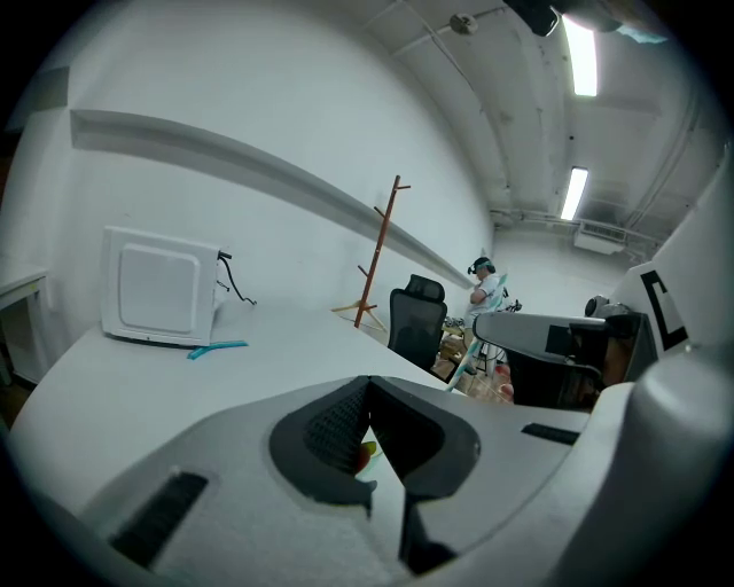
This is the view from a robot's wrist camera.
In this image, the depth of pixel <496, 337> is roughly 11.4 centimetres.
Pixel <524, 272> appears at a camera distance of 297.3 centimetres.
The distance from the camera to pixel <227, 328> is 46.7 centimetres.
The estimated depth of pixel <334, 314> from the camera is 105.1 centimetres.
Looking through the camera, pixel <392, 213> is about 124.1 centimetres away.
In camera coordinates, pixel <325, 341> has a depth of 64.1 centimetres.
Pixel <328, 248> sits 112.7 centimetres from the camera.
